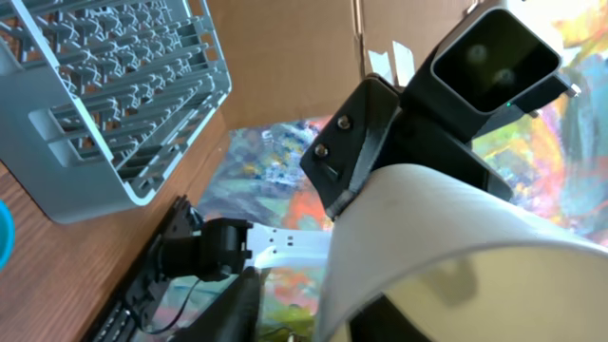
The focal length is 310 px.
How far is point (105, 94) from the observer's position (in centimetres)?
42.6

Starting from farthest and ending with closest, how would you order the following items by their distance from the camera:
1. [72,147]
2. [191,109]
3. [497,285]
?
1. [191,109]
2. [72,147]
3. [497,285]

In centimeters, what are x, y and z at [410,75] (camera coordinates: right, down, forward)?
(29.9, -27.4, 87.1)

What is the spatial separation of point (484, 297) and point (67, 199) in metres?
0.391

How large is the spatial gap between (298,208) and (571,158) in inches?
34.00

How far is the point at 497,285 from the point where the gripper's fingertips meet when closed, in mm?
67

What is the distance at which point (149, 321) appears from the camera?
43.7 cm

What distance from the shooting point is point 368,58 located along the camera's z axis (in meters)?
0.855

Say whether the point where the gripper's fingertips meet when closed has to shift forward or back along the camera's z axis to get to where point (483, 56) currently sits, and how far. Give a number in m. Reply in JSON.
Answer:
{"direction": "forward", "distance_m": 0.056}

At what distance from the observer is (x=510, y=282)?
100mm

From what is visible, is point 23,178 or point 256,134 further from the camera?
point 256,134

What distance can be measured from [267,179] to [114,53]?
0.649m

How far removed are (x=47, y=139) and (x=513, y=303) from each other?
385 mm

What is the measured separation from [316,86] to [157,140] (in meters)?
0.517

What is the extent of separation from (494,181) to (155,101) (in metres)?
0.557

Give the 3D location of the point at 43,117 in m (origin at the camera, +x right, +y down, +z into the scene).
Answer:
(-0.248, -0.052, 0.289)

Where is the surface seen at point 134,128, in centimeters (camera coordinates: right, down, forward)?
(-25.3, -6.5, 45.5)

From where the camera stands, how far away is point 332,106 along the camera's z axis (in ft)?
3.030

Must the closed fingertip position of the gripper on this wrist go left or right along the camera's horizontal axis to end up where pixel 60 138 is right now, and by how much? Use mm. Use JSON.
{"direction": "left", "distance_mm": 239}

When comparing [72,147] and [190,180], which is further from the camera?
[190,180]

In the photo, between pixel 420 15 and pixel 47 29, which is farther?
pixel 420 15

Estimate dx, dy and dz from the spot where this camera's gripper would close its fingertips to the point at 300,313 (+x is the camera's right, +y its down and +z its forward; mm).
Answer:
(-19, 595, 1278)

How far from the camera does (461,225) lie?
0.206 ft

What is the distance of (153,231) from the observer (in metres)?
0.520

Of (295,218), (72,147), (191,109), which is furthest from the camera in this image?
(295,218)

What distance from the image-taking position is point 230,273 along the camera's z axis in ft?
1.423

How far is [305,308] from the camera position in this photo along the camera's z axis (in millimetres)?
1357
